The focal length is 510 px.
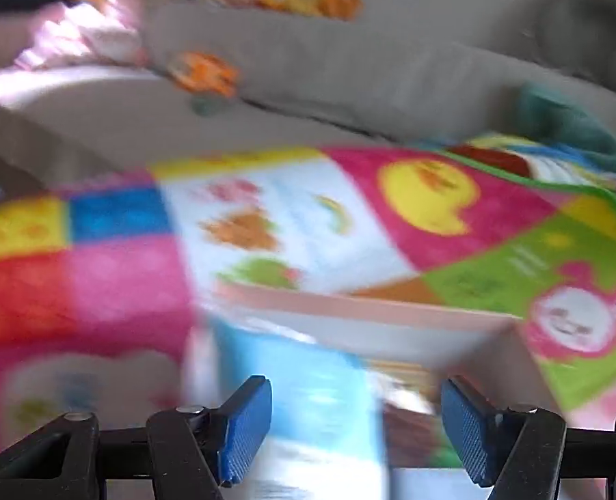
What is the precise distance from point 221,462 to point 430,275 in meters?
0.398

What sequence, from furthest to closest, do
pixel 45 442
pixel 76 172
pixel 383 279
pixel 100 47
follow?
1. pixel 100 47
2. pixel 76 172
3. pixel 383 279
4. pixel 45 442

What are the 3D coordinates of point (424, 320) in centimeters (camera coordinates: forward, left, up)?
(31.6, -7.3, -4.5)

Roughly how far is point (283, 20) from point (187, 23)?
1.422ft

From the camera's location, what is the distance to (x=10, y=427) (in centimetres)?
25.4

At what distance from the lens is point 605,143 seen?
80.5 centimetres

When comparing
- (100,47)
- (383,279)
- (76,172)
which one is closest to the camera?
(383,279)

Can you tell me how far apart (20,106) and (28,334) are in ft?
4.017

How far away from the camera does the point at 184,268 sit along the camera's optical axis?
415 millimetres

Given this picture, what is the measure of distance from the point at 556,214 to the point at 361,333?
0.325 metres

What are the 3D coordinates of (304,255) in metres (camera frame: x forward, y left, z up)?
(0.463, 0.003, -0.005)

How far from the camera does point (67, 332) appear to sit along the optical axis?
0.337 meters

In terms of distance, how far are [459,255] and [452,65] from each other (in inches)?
30.58

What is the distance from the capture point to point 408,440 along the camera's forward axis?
223 millimetres

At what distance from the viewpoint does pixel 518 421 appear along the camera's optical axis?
9.2 cm

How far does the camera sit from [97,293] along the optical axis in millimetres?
371

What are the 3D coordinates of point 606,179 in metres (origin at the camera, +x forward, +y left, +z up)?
(0.694, -0.461, 0.113)

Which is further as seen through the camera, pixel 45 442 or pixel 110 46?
pixel 110 46

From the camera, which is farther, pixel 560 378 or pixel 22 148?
pixel 22 148

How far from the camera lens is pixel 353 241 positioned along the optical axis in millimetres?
491

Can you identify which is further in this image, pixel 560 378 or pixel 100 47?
pixel 100 47

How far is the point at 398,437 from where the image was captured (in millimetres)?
223

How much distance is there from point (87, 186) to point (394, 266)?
32.3cm
